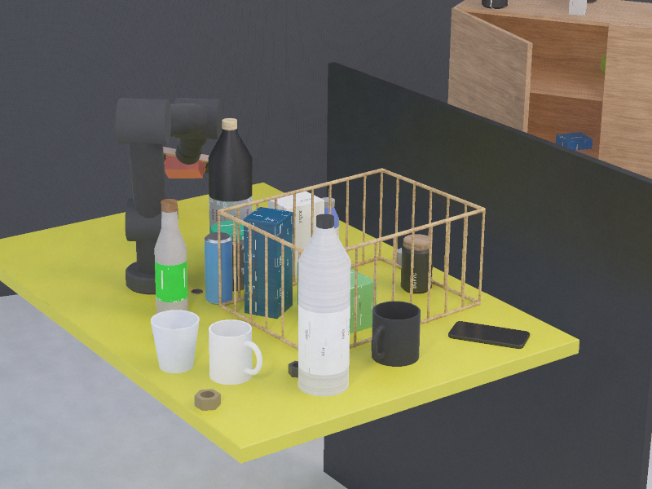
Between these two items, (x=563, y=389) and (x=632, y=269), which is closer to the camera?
(x=632, y=269)

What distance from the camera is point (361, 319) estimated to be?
115.87 inches

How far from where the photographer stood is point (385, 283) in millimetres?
3167

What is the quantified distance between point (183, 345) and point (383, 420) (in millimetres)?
1214

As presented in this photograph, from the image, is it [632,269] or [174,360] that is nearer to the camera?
[174,360]

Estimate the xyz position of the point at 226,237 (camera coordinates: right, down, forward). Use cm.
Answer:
(-19.1, -1.3, 302.3)

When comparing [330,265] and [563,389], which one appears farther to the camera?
[563,389]

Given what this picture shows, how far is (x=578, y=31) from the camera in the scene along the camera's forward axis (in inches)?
183.68

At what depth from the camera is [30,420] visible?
4405 millimetres

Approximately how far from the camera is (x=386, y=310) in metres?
2.85

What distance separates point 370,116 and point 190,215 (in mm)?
487

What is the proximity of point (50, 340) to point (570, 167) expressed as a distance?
89.35 inches

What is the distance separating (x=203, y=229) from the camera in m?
3.44

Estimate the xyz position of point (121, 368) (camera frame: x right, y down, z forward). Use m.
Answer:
(-0.367, 0.223, 2.833)

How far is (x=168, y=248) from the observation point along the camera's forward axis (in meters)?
2.93

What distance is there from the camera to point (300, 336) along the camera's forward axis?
2.68m

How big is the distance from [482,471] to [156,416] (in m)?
1.20
